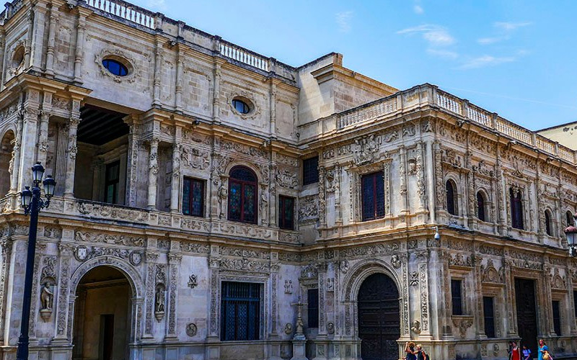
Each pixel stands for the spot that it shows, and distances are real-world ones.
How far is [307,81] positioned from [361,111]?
4089 mm

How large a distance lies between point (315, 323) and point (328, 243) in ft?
12.0

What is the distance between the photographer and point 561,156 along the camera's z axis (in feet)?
106

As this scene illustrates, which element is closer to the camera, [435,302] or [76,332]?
[435,302]

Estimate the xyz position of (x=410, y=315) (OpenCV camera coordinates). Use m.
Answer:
(4.66, 5.16, 23.44)

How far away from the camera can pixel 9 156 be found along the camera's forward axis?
937 inches

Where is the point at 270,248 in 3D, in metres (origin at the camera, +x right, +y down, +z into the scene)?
(-0.76, 2.94, 26.91)

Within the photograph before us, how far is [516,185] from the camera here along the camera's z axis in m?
28.4

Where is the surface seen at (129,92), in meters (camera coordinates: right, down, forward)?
(-6.13, -3.38, 24.65)

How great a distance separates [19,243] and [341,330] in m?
12.7

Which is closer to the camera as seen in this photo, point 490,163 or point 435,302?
point 435,302

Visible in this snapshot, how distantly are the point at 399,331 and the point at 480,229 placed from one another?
5515mm

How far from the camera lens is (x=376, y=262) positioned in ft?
82.1

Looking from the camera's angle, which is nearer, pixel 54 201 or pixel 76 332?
pixel 54 201

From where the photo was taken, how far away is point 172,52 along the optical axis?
1029 inches

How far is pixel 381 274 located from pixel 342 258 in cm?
199

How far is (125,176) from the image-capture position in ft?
86.9

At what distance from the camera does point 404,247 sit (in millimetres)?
24193

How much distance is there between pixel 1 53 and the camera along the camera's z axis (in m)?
24.9

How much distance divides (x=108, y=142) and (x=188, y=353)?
1036 cm

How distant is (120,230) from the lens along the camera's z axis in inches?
895
